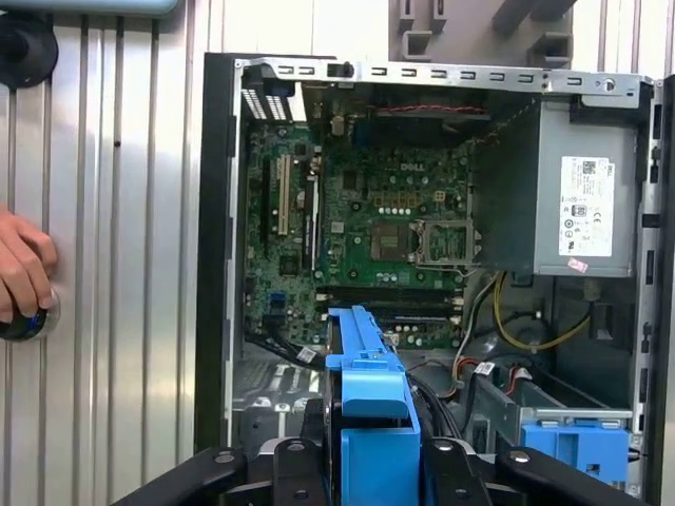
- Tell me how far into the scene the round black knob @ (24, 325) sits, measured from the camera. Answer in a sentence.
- The z-distance from the camera to the round black knob @ (24, 325) is 44.3 cm.
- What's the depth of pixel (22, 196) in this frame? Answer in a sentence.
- Pixel (22, 196) has a depth from the camera of 47.9 cm.
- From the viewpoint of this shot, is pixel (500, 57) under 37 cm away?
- no
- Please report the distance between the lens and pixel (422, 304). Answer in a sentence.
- Looking through the camera, pixel (422, 304) is about 46.2 cm away.
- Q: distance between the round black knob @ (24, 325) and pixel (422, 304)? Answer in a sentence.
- Measured in 3D, the distance from the round black knob @ (24, 325) to pixel (422, 304) is 43.0 cm.
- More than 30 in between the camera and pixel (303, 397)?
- no
